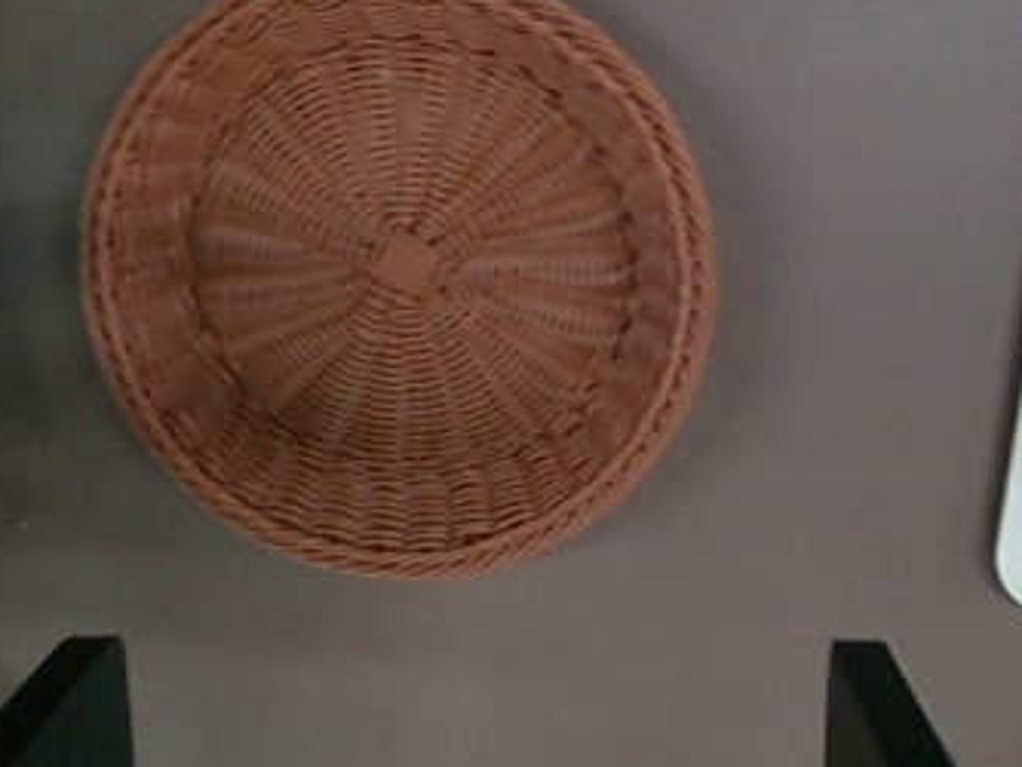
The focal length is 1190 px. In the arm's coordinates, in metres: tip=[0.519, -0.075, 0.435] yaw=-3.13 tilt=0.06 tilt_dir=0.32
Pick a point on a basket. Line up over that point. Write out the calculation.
Basket: pixel (400, 262)
Spot straight below the gripper: (595, 226)
Offset right in the picture ≈ -0.096 m
Offset up in the picture ≈ -0.018 m
Picture right, in the arm's axes = (cos(yaw), sin(yaw)) = (cos(-3.13), sin(-3.13)) = (-1.000, -0.012)
Picture up, in the arm's axes = (-sin(yaw), cos(yaw)) = (0.012, -1.000)
Move = offset right × picture right + offset up × picture up = -0.096 × (-1.000, -0.012) + (-0.018) × (0.012, -1.000) = (0.096, 0.019) m
Goal = tip + move = (0.519, -0.075) + (0.096, 0.019) = (0.615, -0.056) m
Distance to move = √(0.096² + 0.019²) = 0.098 m
Lined up to begin with (within 0.02 m)? 0.098 ≥ 0.02, so no
